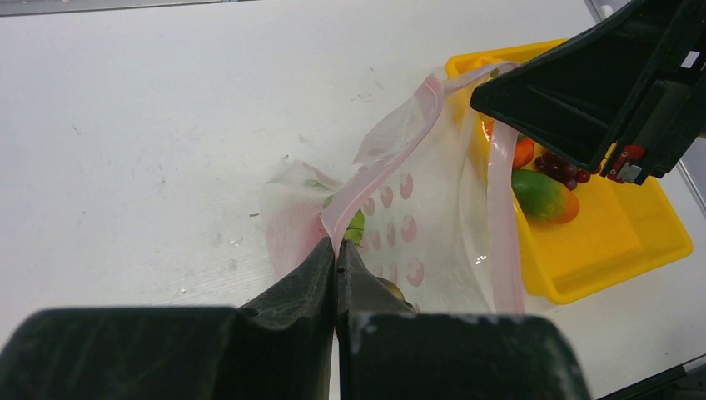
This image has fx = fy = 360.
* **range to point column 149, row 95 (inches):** 19.5
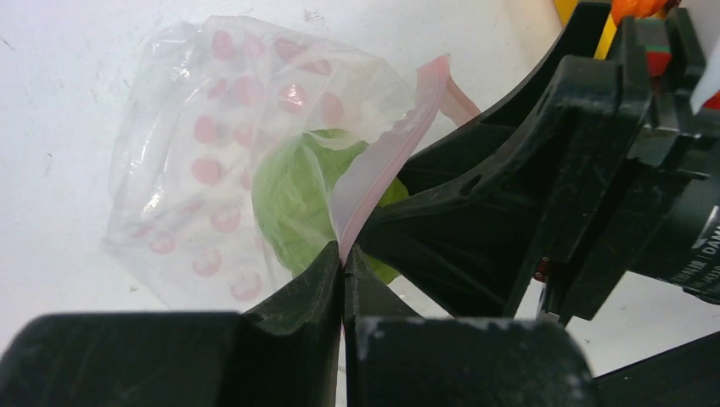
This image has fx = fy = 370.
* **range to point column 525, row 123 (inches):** 4.0
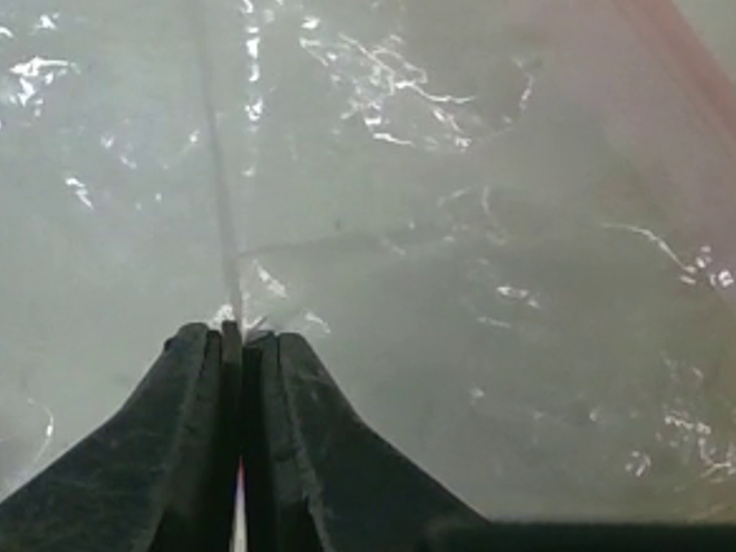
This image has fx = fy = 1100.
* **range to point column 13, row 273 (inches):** 8.4
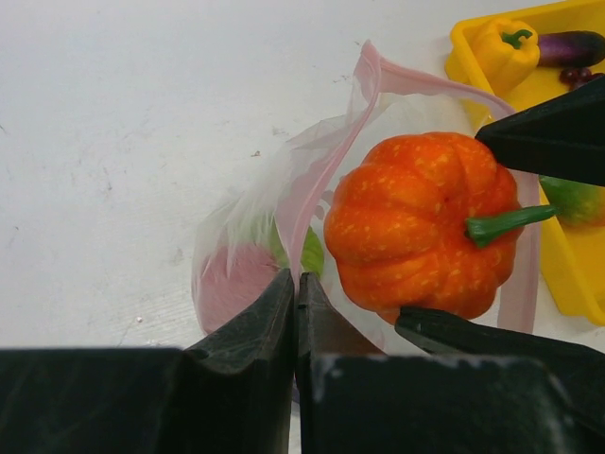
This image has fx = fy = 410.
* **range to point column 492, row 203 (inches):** 5.9
